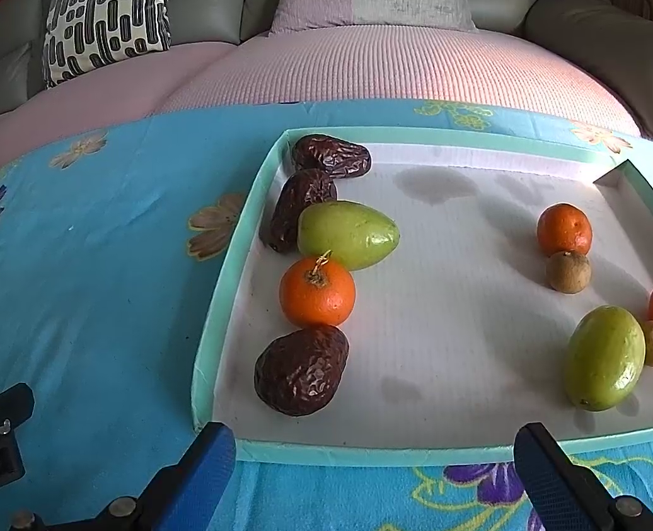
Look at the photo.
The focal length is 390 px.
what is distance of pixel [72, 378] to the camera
182 mm.

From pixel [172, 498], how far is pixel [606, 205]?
334 mm.

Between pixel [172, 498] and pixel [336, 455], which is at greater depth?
Pixel [336, 455].

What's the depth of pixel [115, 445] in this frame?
154 mm.

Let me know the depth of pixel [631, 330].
130 mm.

